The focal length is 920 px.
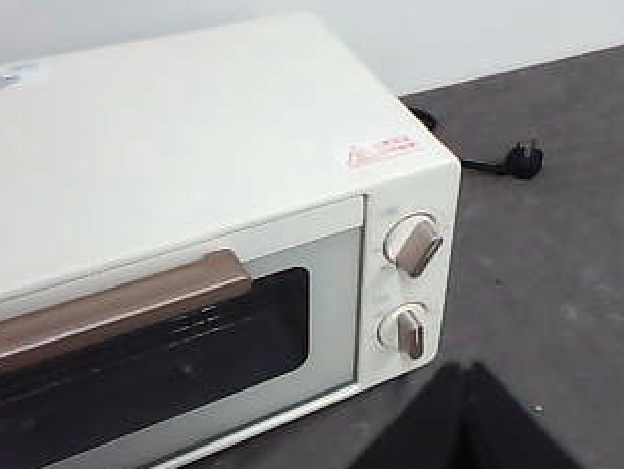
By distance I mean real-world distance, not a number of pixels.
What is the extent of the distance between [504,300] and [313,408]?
19.8 centimetres

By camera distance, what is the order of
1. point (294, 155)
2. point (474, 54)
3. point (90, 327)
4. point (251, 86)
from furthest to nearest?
point (474, 54)
point (251, 86)
point (294, 155)
point (90, 327)

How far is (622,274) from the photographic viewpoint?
0.753m

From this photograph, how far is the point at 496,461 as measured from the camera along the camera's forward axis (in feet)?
0.320

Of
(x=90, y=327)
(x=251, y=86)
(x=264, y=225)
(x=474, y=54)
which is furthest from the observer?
(x=474, y=54)

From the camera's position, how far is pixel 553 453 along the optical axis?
3.84 inches

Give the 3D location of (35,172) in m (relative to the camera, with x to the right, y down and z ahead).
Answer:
(-0.143, -0.033, 0.520)

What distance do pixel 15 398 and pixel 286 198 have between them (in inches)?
6.65

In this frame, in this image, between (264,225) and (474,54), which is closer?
(264,225)

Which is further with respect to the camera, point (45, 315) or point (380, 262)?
point (380, 262)

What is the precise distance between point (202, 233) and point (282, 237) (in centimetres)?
4.6

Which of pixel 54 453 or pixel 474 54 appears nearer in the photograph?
pixel 54 453

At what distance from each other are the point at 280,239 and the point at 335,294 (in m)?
0.070

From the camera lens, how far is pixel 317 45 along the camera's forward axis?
628 millimetres

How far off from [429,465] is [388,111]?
481mm

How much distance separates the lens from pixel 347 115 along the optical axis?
563mm

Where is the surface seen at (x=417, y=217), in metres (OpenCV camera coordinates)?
(0.061, -0.010, 0.542)

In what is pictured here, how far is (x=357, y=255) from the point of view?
0.548m

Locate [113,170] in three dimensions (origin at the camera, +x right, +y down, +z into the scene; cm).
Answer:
(-10.5, -3.5, 52.2)

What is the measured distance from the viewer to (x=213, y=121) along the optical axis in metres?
0.559

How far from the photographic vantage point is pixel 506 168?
0.857 m

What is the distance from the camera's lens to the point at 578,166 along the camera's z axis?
34.25 inches
